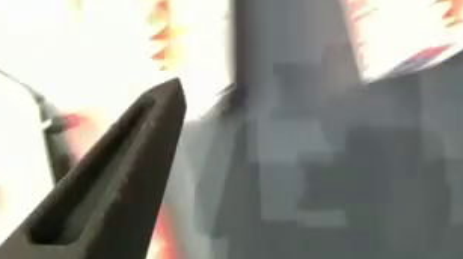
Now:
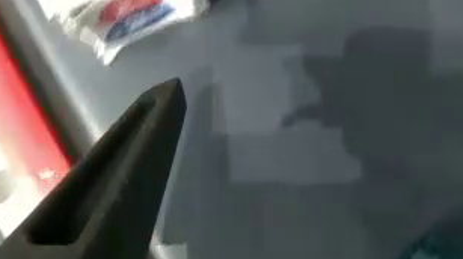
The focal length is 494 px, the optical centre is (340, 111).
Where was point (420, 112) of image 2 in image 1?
[416, 211]
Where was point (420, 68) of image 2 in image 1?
[422, 177]
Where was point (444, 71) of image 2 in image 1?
[441, 183]
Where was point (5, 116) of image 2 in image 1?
hidden
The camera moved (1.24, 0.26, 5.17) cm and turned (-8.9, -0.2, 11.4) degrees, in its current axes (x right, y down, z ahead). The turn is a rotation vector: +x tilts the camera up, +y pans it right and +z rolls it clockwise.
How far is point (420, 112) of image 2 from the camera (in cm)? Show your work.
Same point in image 1: (416, 211)
Lens distortion: small
Corrected for the turn = (416, 211) rotated by (8.9, 0.2, -11.4) degrees = (427, 117)
Shift in x = 427 - 420 = 7 px, too small to triangulate
Depth ≈ 18.6 cm
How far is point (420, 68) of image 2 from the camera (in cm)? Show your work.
Same point in image 1: (422, 177)
Lens distortion: small
Corrected for the turn = (422, 177) rotated by (8.9, 0.2, -11.4) degrees = (427, 83)
Shift in y = 83 - 68 = 15 px
Pixels from centre = 83 - 111 = -28 px
Depth = (focal length · move down - pixels from centre · move ahead) / shift = (494 · 0.26 - (-28) · 5.17) / 15 = (128.44 - (-144.76)) / 15 = 273.2 / 15 = 18.2 cm
